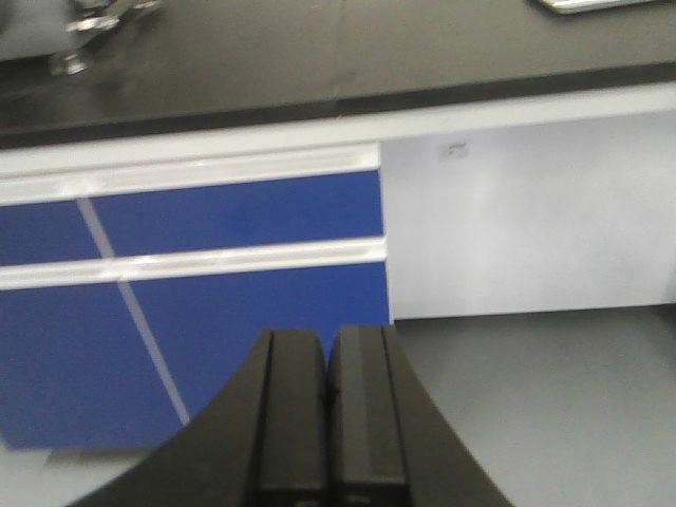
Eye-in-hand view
Estimate the camera's range to the surface at <569, 154>.
=> 98.2 cm
From the camera's point of view, which is nearer: the surface at <151, 374> or the surface at <545, 111>?
=> The surface at <545, 111>
Please tell me the depth of the surface at <552, 148> as seen from the camera.
=> 97.5 cm
If I'm looking through this camera, how far away is the surface at <576, 166>?
=> 99.7 cm
